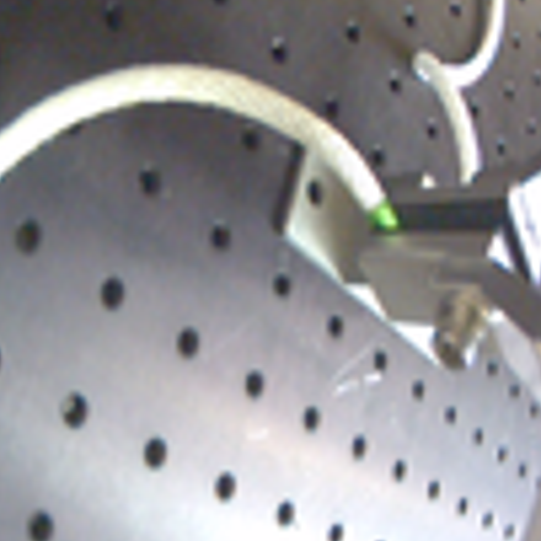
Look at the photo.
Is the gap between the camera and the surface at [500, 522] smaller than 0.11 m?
No.
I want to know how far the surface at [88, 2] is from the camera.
0.136 m.
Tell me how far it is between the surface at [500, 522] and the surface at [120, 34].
0.230 m.
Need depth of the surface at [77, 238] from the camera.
0.135 m.
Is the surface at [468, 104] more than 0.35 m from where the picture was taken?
No.
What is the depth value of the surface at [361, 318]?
0.191 m.
